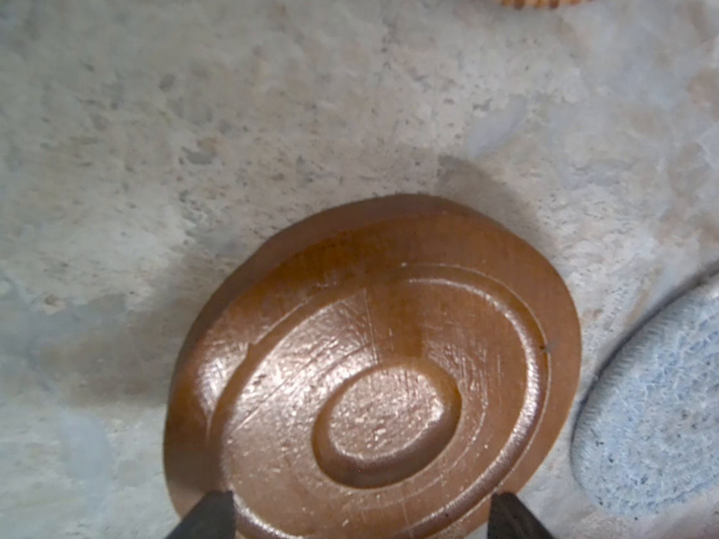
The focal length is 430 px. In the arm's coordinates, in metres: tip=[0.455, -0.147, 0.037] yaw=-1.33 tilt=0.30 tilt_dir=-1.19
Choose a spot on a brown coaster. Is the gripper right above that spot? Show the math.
Brown coaster: pixel (378, 365)
Spot straight below the gripper: (343, 462)
Offset right in the picture ≈ 0.008 m
Offset up in the picture ≈ 0.026 m
Picture right, in the arm's axes = (cos(yaw), sin(yaw)) = (cos(-1.33), sin(-1.33)) = (0.238, -0.971)
Picture up, in the arm's axes = (-sin(yaw), cos(yaw)) = (0.971, 0.238)
Move = offset right · picture right + offset up · picture up = 0.008 · (0.238, -0.971) + 0.026 · (0.971, 0.238) = (0.027, -0.002) m
Target = tip + move = (0.455, -0.147) + (0.027, -0.002) = (0.482, -0.149) m
Length of the move = √(0.027² + (-0.002)²) = 0.027 m
Lined up (within 0.02 m)? 0.027 ≥ 0.02, so no
